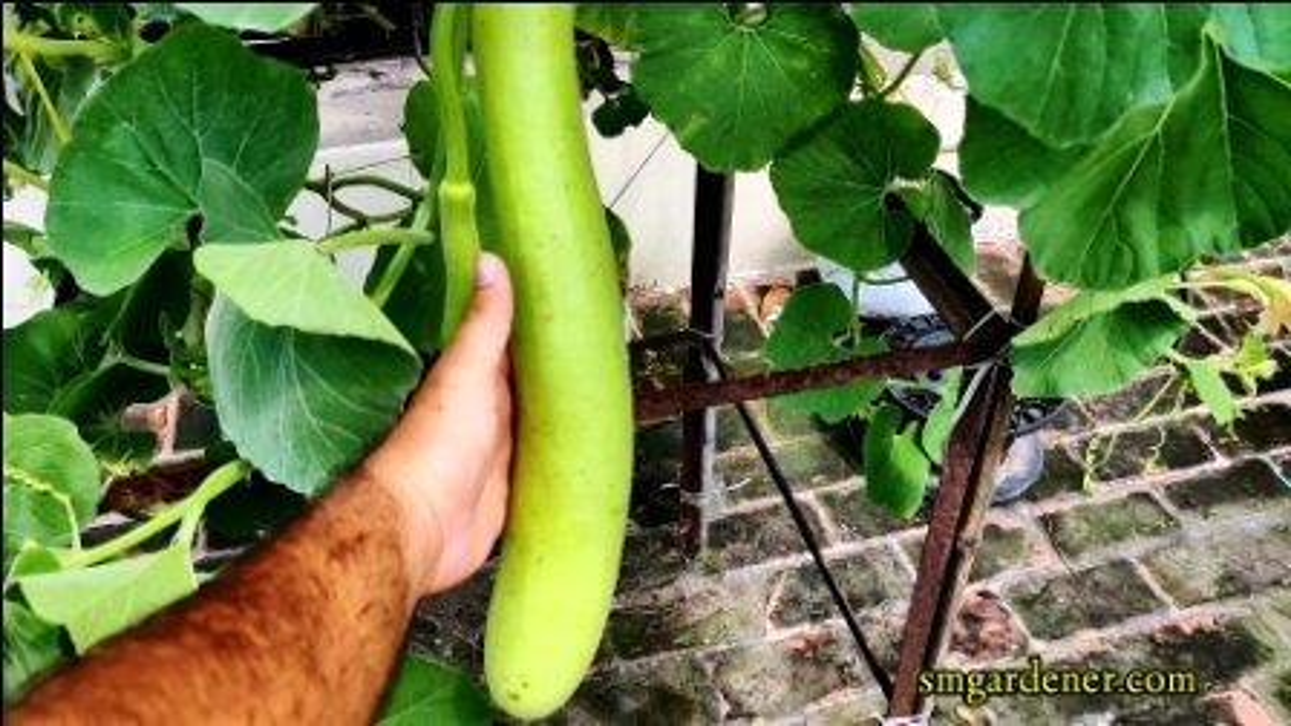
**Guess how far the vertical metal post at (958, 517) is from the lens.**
About 194.0 centimeters.

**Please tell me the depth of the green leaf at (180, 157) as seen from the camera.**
About 151.0 centimeters.

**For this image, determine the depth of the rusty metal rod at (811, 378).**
About 170.2 centimeters.

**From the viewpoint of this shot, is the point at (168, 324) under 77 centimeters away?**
No.

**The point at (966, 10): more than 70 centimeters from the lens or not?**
Yes.

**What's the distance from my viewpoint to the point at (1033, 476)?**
About 273.0 centimeters.

